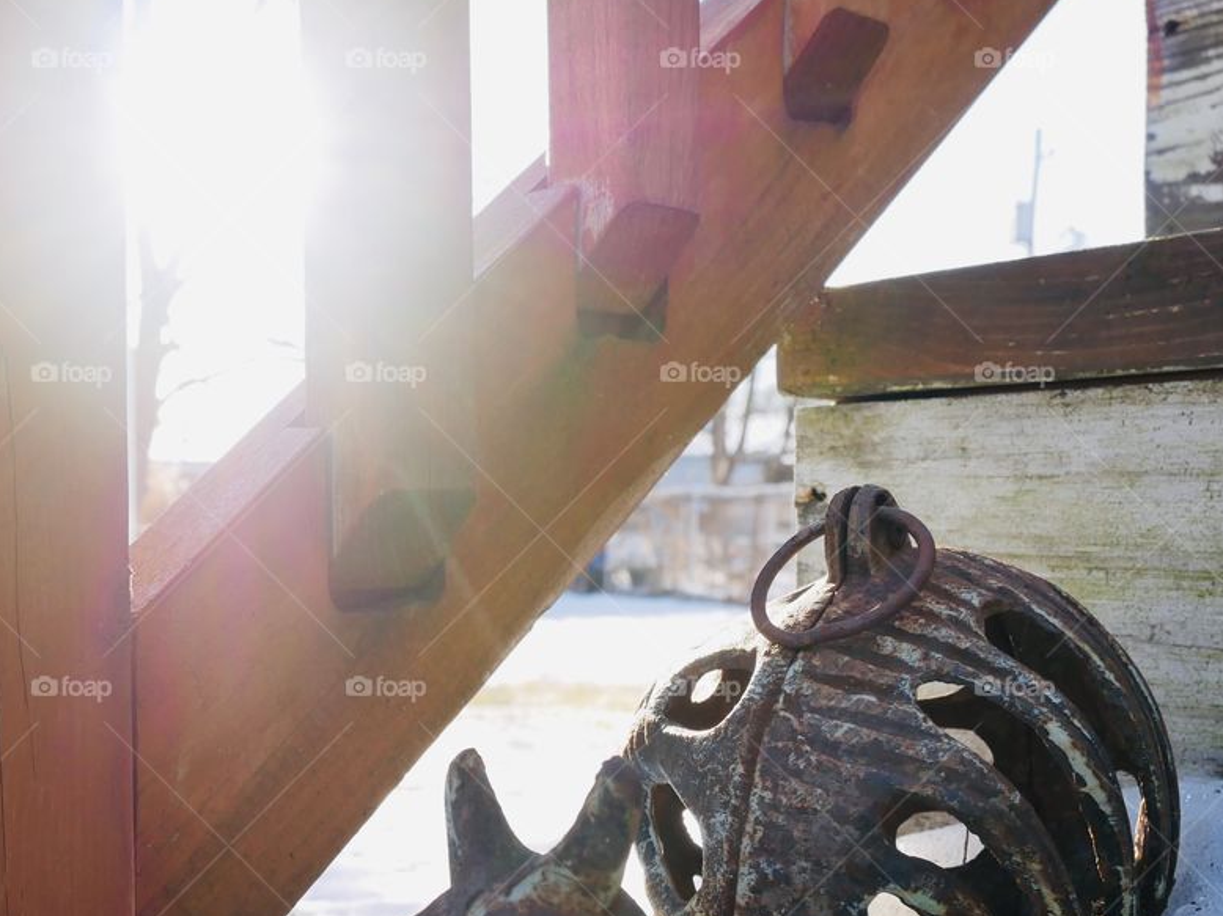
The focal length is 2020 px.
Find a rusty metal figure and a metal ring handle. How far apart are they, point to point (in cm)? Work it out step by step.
Rusty metal figure: pixel (778, 869), depth: about 55.6 cm
Metal ring handle: pixel (851, 619), depth: about 56.2 cm
Difference in the image plane: about 7.2 cm
Depth difference = 56.2 - 55.6 = 0.6 cm
Straight-line distance = sqrt(difference in the image plane^2 + depth difference^2) = sqrt(7.2^2 + 0.6^2) = 7.2 cm
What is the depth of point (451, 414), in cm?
59.3
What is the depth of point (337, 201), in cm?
57.7
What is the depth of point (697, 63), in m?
0.604
